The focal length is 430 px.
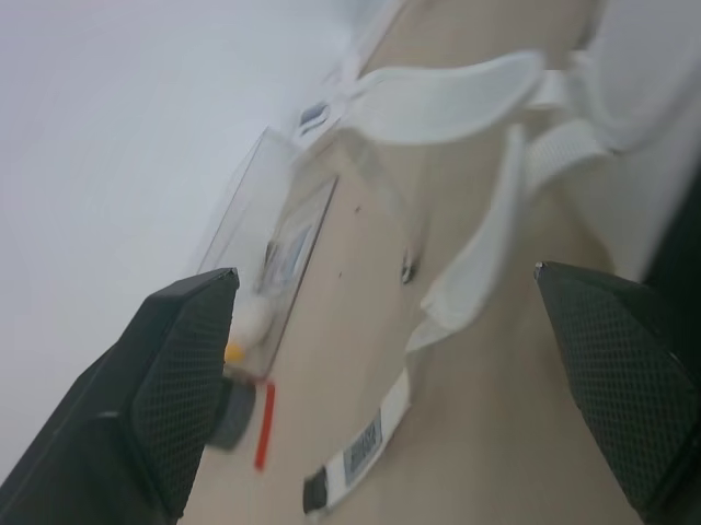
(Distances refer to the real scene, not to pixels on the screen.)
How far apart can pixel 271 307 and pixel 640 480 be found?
1.315 feet

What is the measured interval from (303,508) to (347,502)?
42mm

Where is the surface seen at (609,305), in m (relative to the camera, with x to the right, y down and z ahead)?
(0.045, 0.008, 0.075)

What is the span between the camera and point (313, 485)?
0.243m

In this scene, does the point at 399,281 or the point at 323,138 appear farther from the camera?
the point at 323,138

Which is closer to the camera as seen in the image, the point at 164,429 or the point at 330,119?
the point at 164,429

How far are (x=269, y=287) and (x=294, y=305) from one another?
8.3 centimetres

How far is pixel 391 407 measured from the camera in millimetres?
217

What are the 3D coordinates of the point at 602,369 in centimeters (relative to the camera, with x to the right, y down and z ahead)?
(4.4, 1.9, 7.6)

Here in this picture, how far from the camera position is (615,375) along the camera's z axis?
2.85 inches

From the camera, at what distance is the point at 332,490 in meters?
0.226

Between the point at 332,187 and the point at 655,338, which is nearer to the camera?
the point at 655,338

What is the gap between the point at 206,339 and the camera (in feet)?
0.265

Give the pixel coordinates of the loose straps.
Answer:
(460,98)

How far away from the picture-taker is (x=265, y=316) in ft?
1.375

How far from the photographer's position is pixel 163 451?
64mm

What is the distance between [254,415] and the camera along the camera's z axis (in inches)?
14.74

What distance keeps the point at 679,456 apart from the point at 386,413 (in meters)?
0.169
